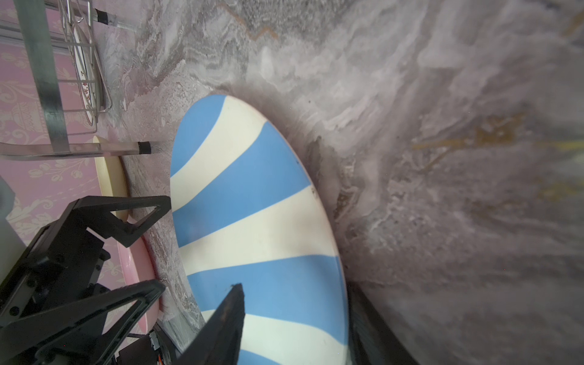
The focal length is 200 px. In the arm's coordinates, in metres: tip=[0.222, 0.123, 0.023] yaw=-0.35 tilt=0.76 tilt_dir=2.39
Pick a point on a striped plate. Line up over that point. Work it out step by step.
Striped plate: at (252, 220)
Spot straight below the gripper: (308, 283)
Gap right in the picture ≈ -0.045 m
Gap up in the picture ≈ 0.019 m
Picture right, in the arm's axes = (cos(yaw), sin(yaw)) = (cos(-0.35), sin(-0.35)) = (0.939, -0.343)
Picture up, in the arm's axes = (-sin(yaw), cos(yaw)) = (0.343, 0.939)
Move = gap right × picture right + gap up × picture up = -0.045 × (0.939, -0.343) + 0.019 × (0.343, 0.939) = (-0.036, 0.033) m
New position = tip + move = (0.222, 0.123) + (-0.036, 0.033) = (0.186, 0.156) m
Distance to move = √((-0.036)² + 0.033²) = 0.049 m
Lined up already (within 0.02 m)? 0.049 ≥ 0.02, so no
